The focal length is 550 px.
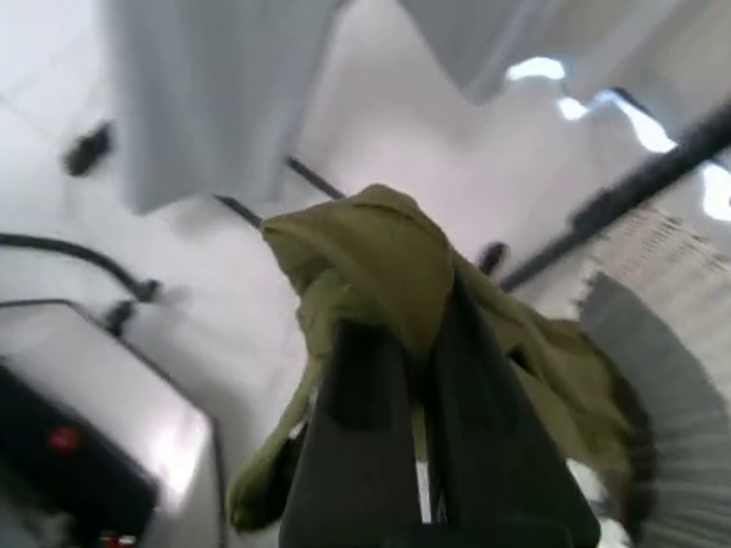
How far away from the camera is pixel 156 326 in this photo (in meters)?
0.926

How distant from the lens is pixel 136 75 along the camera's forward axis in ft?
1.700

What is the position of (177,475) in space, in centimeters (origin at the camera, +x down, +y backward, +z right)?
(23.7, -63.8, -22.3)

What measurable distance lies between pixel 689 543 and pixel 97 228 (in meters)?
1.041

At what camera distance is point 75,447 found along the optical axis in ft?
2.042

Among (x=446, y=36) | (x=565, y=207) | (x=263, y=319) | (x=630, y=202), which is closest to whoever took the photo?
(x=630, y=202)

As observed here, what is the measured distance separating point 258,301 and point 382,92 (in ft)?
1.751

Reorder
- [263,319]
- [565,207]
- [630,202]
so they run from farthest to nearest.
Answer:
[565,207] → [263,319] → [630,202]

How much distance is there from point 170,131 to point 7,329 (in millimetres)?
310

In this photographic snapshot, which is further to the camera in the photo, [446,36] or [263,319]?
[263,319]

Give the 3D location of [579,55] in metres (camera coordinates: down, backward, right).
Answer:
(-0.483, -1.214, 0.469)

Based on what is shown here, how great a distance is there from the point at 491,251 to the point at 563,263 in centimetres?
40.8

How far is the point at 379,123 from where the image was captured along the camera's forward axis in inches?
45.51

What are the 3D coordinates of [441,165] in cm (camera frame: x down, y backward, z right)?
(-22.9, -115.7, 15.7)

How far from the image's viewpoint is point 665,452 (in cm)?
85.1

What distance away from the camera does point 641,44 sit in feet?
3.579

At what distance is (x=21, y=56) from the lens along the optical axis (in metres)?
1.024

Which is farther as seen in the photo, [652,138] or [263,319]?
[652,138]

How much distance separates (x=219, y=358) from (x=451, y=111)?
0.720 meters

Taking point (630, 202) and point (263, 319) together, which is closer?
point (630, 202)

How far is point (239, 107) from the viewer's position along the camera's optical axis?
61.2 cm

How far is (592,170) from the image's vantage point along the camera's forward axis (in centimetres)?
123.7

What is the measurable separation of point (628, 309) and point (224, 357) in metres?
0.648
